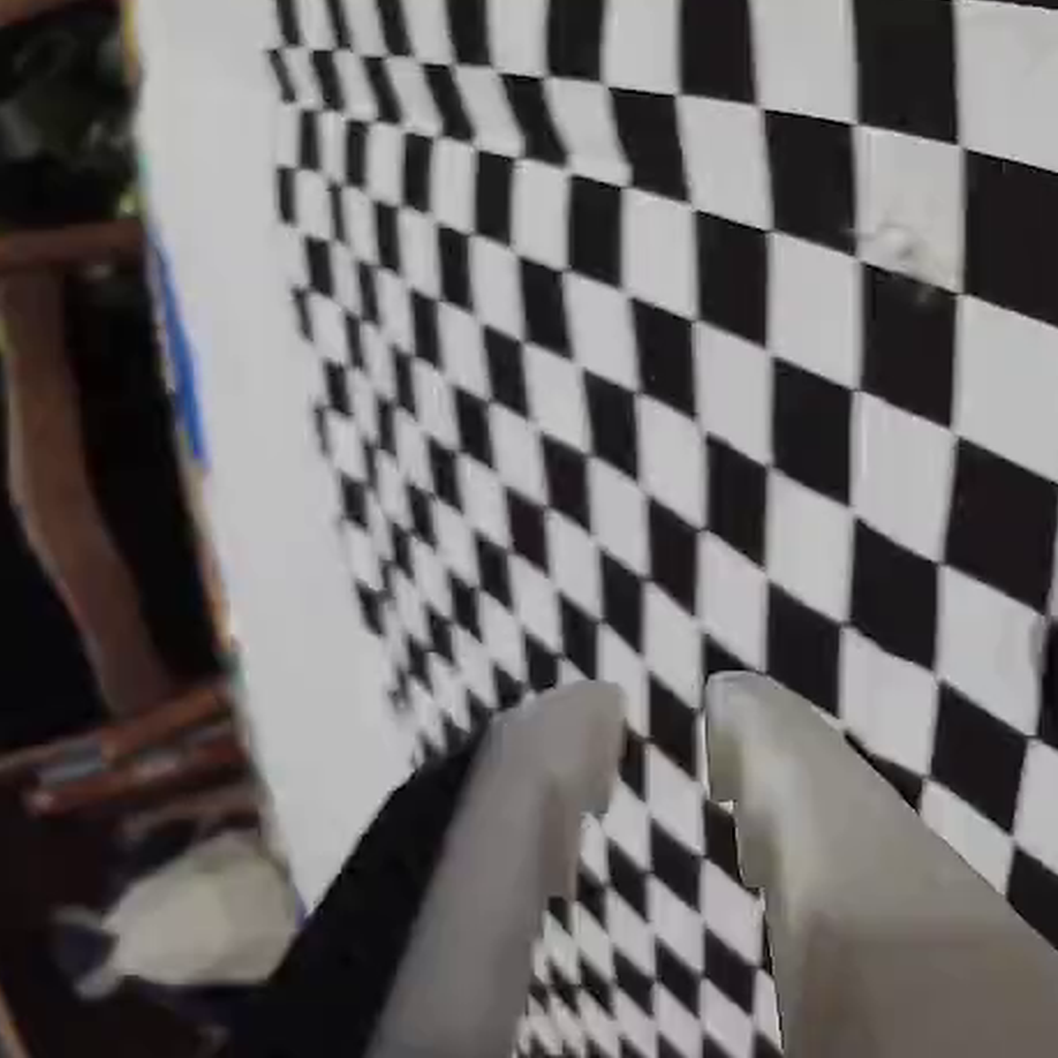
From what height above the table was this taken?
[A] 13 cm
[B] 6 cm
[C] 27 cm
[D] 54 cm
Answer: [A] 13 cm
